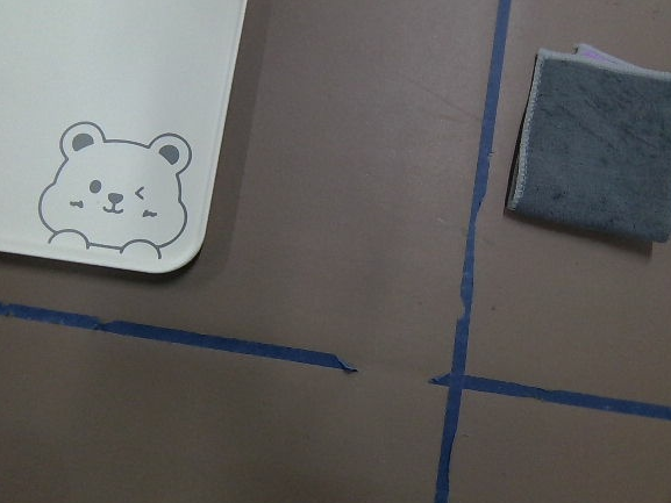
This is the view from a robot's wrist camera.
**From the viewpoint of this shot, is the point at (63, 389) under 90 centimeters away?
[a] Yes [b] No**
a

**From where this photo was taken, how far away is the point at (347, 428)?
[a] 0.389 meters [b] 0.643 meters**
a

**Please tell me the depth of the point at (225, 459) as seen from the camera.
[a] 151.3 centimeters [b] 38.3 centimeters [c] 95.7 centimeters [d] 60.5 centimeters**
b

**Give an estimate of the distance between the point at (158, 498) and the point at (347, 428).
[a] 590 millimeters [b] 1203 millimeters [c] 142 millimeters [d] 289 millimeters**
c

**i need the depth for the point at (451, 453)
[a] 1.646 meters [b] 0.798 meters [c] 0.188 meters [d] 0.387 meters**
d

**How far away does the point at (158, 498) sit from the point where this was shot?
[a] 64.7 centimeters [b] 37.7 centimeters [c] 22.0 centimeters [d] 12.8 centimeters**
b

